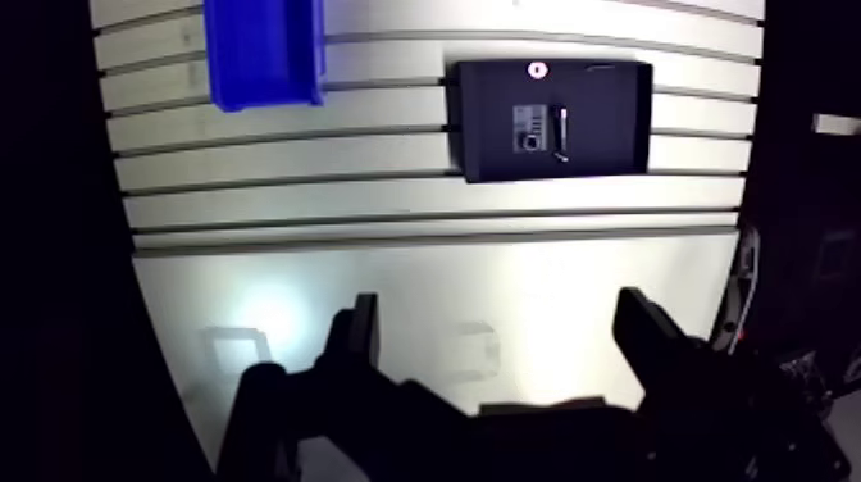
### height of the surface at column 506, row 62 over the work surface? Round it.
2 cm

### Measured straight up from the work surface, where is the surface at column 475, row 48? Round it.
0 cm

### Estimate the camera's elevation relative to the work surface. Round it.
51 cm

